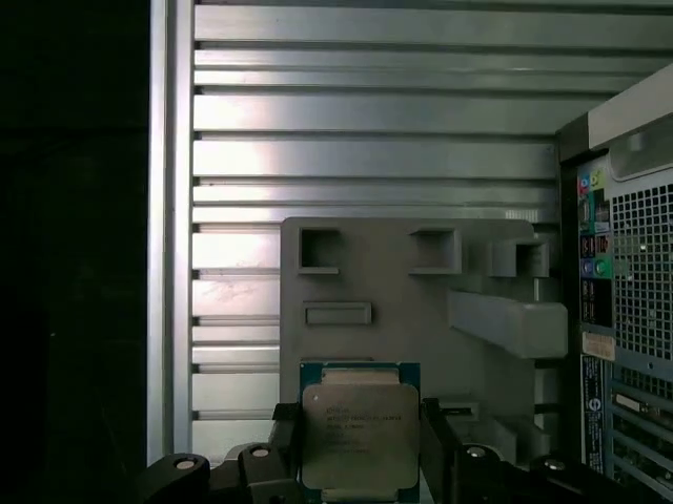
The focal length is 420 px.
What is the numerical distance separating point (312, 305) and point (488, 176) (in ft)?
0.624

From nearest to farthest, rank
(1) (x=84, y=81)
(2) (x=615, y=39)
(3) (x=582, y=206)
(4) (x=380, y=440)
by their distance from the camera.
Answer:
1. (4) (x=380, y=440)
2. (3) (x=582, y=206)
3. (2) (x=615, y=39)
4. (1) (x=84, y=81)

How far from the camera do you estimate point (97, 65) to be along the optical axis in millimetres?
1180

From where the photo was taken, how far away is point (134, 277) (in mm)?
1183

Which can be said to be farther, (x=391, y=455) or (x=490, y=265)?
(x=490, y=265)

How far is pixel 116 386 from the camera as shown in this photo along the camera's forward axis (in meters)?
1.180

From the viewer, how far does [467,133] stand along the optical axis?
367mm

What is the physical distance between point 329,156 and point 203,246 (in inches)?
5.23

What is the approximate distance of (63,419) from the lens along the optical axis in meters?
1.172

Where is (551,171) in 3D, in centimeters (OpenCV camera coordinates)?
(19.3, -7.5, 36.8)

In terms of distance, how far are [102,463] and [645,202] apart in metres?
1.403

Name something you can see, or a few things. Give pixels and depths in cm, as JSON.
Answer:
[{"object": "cpu", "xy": [360, 436], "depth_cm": 14.9}]

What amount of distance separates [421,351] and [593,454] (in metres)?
0.168

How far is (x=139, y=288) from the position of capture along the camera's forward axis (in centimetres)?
118.4

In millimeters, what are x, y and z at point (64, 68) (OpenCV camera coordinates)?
(-769, -536, 1177)

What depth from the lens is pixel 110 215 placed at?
3.873 ft

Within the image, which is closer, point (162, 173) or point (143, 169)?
point (162, 173)

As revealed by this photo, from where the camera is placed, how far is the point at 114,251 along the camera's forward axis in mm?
1182
